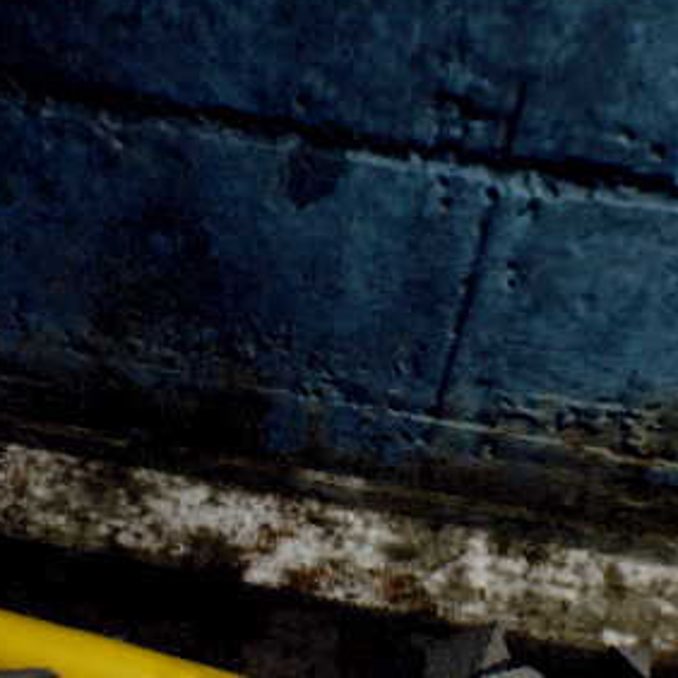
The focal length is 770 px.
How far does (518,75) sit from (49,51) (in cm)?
46

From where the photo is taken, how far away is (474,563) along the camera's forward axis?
1015mm

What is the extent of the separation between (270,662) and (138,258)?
53cm

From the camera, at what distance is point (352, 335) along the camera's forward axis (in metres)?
0.91

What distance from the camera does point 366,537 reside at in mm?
1019

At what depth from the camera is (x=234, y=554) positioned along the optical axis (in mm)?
1019

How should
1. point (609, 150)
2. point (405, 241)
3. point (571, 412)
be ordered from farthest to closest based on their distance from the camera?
1. point (571, 412)
2. point (405, 241)
3. point (609, 150)

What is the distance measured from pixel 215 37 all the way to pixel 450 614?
752 mm

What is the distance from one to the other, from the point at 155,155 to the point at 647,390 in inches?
24.2

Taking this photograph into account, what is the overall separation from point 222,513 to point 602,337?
531mm

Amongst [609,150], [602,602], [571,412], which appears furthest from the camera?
[602,602]

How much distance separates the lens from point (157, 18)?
759 millimetres

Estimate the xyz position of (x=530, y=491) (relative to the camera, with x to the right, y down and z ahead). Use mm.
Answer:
(244, 201, 1001)

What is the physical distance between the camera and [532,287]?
858 millimetres

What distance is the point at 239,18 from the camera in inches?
29.6

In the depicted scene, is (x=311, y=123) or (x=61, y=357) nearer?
(x=311, y=123)

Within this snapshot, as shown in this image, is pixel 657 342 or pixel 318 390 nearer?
pixel 657 342

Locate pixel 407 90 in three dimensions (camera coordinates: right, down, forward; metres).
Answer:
(0.06, -0.24, 0.77)

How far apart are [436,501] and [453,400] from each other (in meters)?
0.15

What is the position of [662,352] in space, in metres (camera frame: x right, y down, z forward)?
(0.36, 0.02, 0.88)

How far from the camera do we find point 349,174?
816 mm

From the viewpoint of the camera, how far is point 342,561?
1017 mm

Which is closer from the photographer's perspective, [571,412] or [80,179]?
[80,179]
